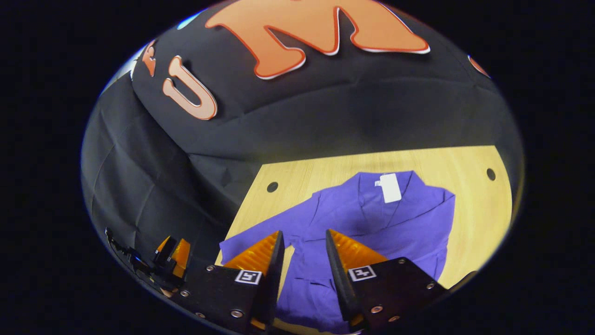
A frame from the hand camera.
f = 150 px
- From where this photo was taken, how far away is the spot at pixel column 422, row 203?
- 29.2 cm.
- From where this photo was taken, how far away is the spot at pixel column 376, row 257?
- 8.1 cm.
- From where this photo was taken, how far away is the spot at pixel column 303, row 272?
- 31.2 cm.
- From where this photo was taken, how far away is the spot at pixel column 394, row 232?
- 28.8 cm.
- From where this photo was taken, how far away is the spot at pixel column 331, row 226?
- 38.0 cm.
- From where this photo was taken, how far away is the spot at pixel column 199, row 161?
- 79.1 cm.
